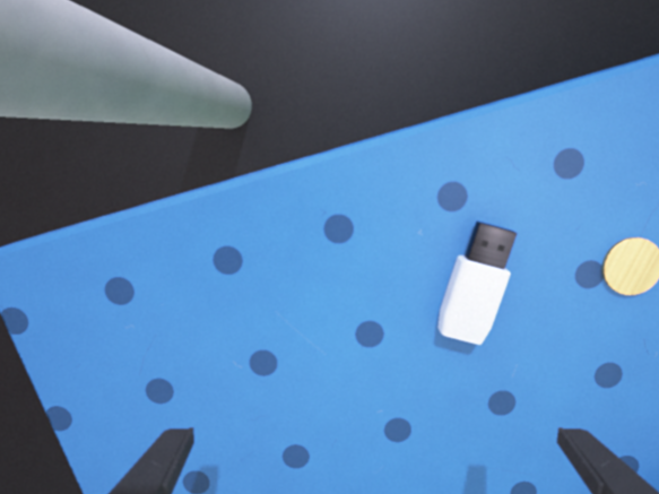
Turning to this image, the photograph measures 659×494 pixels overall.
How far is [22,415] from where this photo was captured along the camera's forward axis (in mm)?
1158

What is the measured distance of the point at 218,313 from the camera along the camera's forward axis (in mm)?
163

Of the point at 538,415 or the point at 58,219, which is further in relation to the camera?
the point at 58,219

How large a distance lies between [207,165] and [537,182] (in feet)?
3.082

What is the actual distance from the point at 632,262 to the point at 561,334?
31 mm

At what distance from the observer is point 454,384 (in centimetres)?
16.7

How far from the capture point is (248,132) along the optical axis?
1009mm

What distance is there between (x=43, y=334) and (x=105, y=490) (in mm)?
60

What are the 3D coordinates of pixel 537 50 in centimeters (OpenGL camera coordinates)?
(40.7, 38.5, -96.3)

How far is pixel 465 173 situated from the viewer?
15.2 cm

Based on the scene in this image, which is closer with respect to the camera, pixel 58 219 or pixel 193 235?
pixel 193 235

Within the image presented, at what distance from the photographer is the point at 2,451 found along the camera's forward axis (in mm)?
1180

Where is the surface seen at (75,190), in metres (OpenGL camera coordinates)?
(-0.524, 0.117, -1.041)

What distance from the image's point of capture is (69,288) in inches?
6.38

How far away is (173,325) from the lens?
0.164 metres

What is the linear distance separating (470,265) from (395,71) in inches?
35.59
